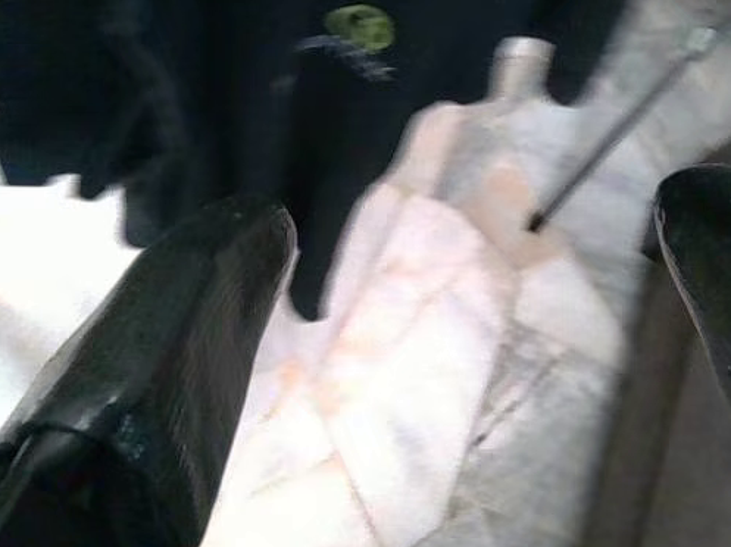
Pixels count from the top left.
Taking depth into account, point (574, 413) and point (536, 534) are 19.1cm apart.
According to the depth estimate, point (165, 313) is 6.4cm from the camera.
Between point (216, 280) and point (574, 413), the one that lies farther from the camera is point (574, 413).
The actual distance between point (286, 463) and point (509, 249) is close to 48.7cm.
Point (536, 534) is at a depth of 89.4cm.
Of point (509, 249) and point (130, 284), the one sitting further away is point (509, 249).
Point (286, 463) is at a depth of 82.2cm.
